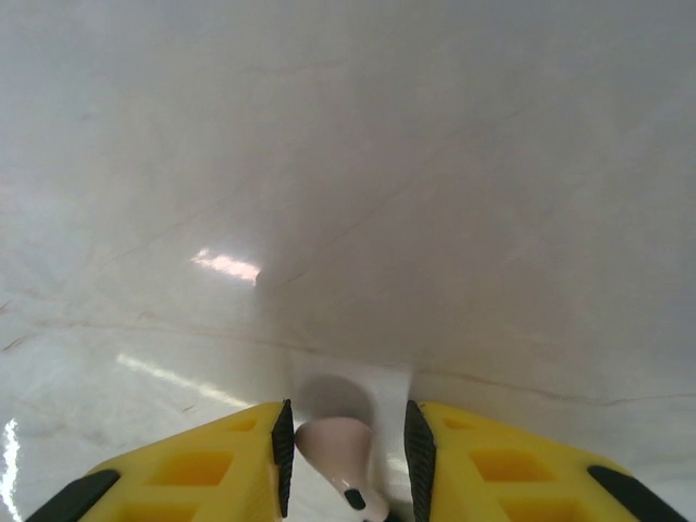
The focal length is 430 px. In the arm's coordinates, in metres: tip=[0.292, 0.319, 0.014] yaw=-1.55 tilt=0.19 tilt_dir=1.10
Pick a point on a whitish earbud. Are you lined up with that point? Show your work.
Whitish earbud: pixel (334, 445)
Going straight down, the gripper lands at: (349, 423)
Gap right in the picture ≈ -0.002 m
Gap up in the picture ≈ -0.002 m
Picture right, in the arm's axes = (cos(yaw), sin(yaw)) = (cos(-1.55), sin(-1.55)) = (0.021, -1.000)
Picture up, in the arm's axes = (-sin(yaw), cos(yaw)) = (1.000, 0.021)
Move = gap right × picture right + gap up × picture up = -0.002 × (0.021, -1.000) + (-0.002) × (1.000, 0.021) = (-0.002, 0.002) m
Target = tip + move = (0.292, 0.319) + (-0.002, 0.002) = (0.290, 0.321) m
Distance to move = √((-0.002)² + 0.002²) = 0.003 m
Lined up (within 0.02 m)? 0.003 < 0.02, so yes
